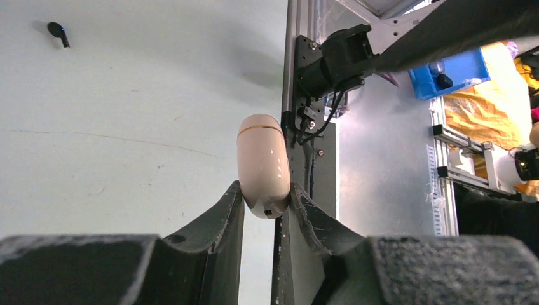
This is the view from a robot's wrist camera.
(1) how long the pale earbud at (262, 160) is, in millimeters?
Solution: 46 millimeters.
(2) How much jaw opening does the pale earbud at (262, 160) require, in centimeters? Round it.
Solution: 2 centimeters.
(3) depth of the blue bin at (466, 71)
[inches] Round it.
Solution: 31 inches.
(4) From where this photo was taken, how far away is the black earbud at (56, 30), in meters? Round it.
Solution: 0.31 meters.
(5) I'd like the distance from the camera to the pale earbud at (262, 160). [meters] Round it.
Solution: 0.11 meters.
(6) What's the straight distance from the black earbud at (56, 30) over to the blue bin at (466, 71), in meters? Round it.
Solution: 0.96 meters.
